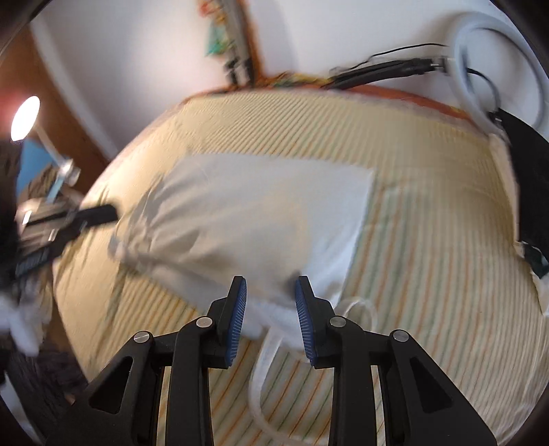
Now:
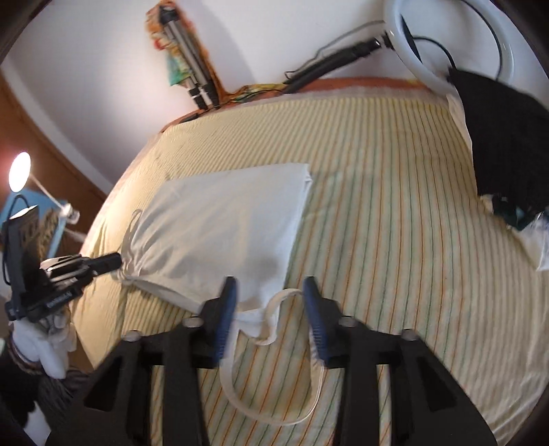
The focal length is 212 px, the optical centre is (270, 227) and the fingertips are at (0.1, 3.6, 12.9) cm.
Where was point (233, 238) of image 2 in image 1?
[278, 234]
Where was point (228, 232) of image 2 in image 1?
[271, 227]
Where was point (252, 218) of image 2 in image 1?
[302, 217]
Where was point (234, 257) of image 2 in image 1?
[280, 256]
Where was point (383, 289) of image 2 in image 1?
[432, 316]
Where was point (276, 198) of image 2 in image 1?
[336, 199]
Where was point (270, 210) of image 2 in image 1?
[329, 212]
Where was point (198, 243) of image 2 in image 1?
[231, 232]
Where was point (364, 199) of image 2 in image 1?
[420, 221]
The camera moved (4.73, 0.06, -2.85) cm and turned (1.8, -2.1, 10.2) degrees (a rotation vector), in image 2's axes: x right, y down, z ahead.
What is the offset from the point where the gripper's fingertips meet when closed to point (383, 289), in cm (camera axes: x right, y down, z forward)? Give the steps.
In image 1: (432, 316)
Lens distortion: too large to triangulate
Depth: about 12.8 cm
Right of the camera: about 7.9 cm
Down from the camera: about 4.4 cm
Offset = (right, down, depth) - fingertips = (7.9, 4.4, 12.8) - (0.1, 3.6, 12.9) = (7.8, 0.8, -0.1) cm
Between the fingers? no
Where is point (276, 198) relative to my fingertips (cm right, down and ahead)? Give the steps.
In image 1: (336, 199)
Lens distortion: small
Corrected for the turn = (336, 199) rotated by (-1.8, 2.1, -10.2) degrees = (339, 193)
Parallax in x = 339 - 276 = 63 px
Pixels from centre = 339 - 270 = 69 px
Depth = (focal length * move right - pixels from centre * move ahead) / parallax = (212 * 4.73 - 69 * (-2.85)) / 63 = (1002.76 - (-196.65)) / 63 = 1199.41 / 63 = 19.0 cm
Right of the camera = (x - centre x) * depth / focal length = (276 - 270) * 19.0 / 212 = 0.5 cm
Down from the camera = (y - centre y) * depth / focal length = (198 - 227) * 19.0 / 212 = -2.6 cm
Offset = (right, down, depth) - fingertips = (0.5, -2.6, 19.0) - (0.1, 3.6, 12.9) = (0.4, -6.2, 6.1) cm
Between the fingers? no
